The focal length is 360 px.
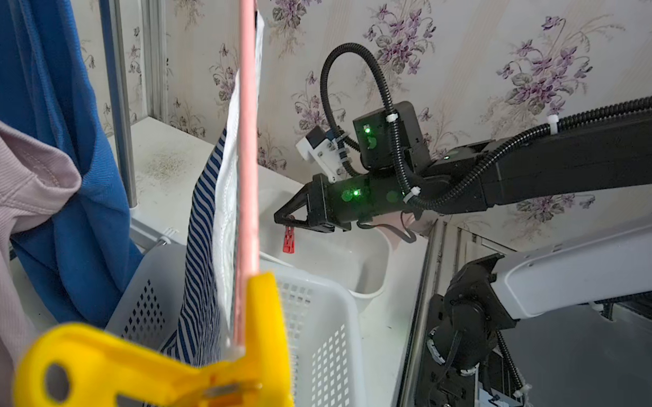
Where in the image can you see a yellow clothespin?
(156,400)

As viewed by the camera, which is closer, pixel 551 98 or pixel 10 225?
pixel 10 225

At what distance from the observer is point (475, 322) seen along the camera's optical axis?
18.50 inches

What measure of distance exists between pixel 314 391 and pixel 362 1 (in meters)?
0.610

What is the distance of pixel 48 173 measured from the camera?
212mm

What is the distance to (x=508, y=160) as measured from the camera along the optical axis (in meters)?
0.388

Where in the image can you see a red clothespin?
(291, 241)

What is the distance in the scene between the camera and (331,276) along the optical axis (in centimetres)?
60.7

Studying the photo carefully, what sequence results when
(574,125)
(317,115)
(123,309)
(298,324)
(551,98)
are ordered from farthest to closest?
(317,115), (551,98), (298,324), (574,125), (123,309)

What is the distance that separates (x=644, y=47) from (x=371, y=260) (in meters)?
0.467

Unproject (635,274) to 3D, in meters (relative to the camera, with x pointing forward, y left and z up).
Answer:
(0.379, -0.268, -0.062)

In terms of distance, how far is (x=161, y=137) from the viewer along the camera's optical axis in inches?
30.85

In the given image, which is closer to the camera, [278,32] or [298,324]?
[298,324]

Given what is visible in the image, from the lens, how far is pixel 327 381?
404 mm

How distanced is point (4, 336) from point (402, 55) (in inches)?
27.54

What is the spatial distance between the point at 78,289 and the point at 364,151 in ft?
1.156

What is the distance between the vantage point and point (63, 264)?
306mm

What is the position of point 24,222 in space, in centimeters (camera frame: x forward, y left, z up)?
(20.0, 19.8, -1.1)

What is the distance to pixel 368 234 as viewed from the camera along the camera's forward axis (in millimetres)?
635
